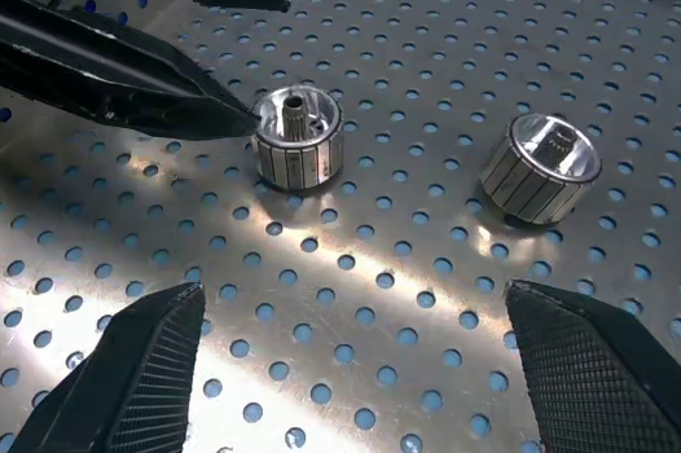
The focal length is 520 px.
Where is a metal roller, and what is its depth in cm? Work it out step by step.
Location: (543, 166)
Opposite edges: (517, 216), (567, 123)
Span in pixels = √((567 - 517)² + (216 - 123)²) = 106 px
Real span ≈ 3.7 cm
Depth = focal length × real span / span in pixels = 520 × 3.7 / 106 = 18.2 cm
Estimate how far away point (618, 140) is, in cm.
21.5
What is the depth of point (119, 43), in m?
0.132
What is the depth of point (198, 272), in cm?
18.5
